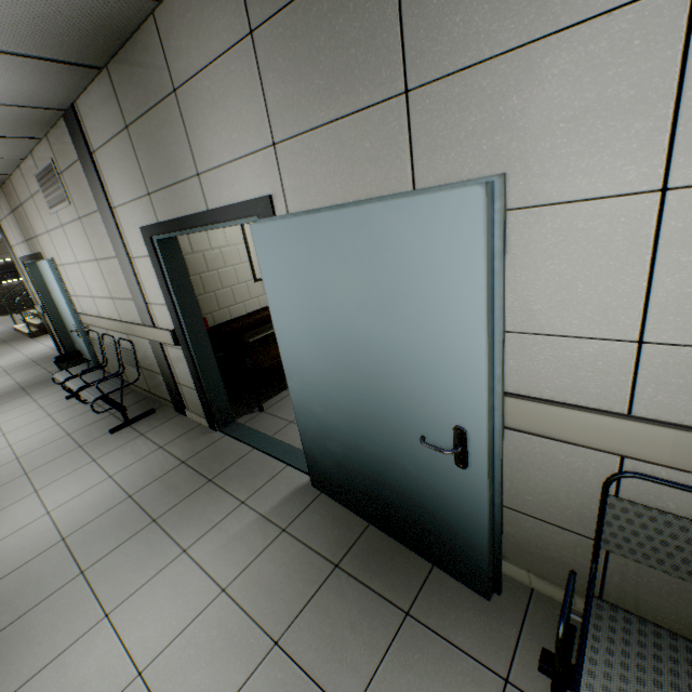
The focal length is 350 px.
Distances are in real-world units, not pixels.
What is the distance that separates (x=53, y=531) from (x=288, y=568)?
2.10 m

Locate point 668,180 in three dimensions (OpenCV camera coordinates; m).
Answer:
(0.94, -0.49, 1.01)

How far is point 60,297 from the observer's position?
17.6 ft

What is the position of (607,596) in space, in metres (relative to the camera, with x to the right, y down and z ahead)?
(1.24, 1.19, 1.64)

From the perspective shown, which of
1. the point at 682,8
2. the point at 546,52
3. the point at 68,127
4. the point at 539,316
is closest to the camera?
the point at 682,8

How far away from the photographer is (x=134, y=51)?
2.31 meters

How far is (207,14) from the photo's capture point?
1.83m

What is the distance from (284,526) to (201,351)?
75.7 inches

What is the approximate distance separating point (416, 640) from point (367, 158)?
2.35 metres

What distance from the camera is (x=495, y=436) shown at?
1493 mm

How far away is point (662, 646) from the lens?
1209mm

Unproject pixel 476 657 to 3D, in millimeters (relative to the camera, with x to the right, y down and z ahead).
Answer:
(615, 1472, 1633)

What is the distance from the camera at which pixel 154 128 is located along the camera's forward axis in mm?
2500

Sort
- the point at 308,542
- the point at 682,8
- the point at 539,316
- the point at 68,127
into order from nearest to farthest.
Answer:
the point at 682,8
the point at 539,316
the point at 308,542
the point at 68,127

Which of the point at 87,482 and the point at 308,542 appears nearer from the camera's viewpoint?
the point at 308,542

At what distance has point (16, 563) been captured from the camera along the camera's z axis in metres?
2.57

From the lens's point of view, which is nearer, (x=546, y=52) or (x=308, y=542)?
(x=546, y=52)

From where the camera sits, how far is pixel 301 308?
203cm

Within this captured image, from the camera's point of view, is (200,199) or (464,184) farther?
(200,199)

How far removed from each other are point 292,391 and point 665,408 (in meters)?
1.95

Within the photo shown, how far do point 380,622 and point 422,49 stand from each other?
2.62 metres

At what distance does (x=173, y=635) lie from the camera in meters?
1.93

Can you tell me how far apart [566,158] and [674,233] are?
1.30 ft
